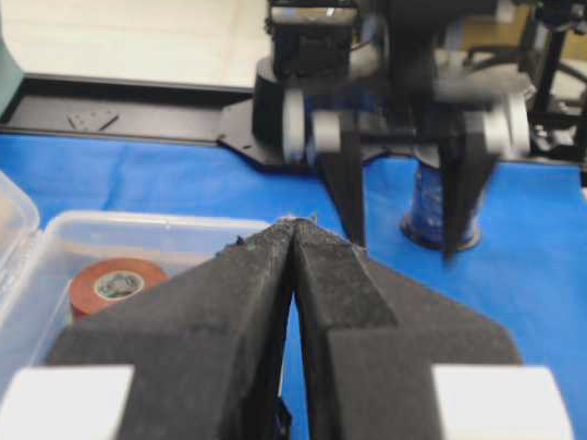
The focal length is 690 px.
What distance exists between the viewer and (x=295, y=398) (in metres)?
0.424

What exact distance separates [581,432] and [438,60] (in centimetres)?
24.4

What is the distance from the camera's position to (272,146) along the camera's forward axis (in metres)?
0.689

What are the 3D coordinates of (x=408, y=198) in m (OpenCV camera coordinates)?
(0.107, -0.020, 0.641)

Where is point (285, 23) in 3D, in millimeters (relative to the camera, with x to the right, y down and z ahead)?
(-7, -176, 617)

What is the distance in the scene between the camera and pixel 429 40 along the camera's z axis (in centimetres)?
36.4

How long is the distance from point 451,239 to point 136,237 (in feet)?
0.674

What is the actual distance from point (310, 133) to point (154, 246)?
147 mm

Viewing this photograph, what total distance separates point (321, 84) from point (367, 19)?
44 millimetres

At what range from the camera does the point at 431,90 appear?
37.6 cm

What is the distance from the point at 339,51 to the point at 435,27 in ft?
0.943

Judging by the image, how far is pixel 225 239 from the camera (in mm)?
462

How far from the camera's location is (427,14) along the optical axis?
1.138ft

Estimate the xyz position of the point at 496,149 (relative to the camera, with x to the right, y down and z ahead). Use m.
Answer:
(0.110, -0.038, 0.377)

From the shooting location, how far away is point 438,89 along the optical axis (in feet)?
1.234

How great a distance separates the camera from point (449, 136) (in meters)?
0.386

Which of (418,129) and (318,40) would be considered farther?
(318,40)

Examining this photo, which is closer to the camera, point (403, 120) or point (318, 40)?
point (403, 120)

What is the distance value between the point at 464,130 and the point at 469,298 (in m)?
0.184

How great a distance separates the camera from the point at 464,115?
38.1 centimetres
